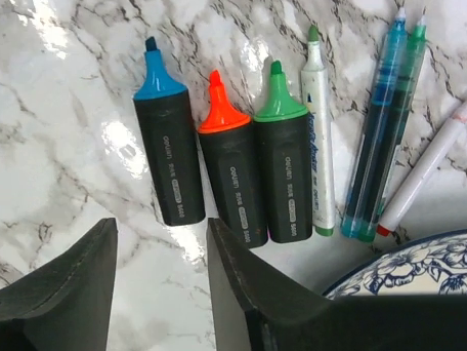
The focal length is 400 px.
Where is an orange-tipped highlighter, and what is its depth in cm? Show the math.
Location: (226, 133)
Opposite edges: (206, 163), (255, 155)
Size in pixels = √((255 − 206)² + (163 − 155)²) = 50 px
Real size ≈ 2.5 cm
Depth = focal length × real size ÷ size in pixels = 400 × 2.5 ÷ 50 = 20.0 cm
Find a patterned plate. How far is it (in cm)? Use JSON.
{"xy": [460, 262], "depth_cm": 22.8}
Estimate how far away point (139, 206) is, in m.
0.231
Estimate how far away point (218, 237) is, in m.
0.120
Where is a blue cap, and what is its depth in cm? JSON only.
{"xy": [158, 85], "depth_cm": 19.0}
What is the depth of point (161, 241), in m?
0.239
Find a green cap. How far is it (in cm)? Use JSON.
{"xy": [281, 108], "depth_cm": 19.2}
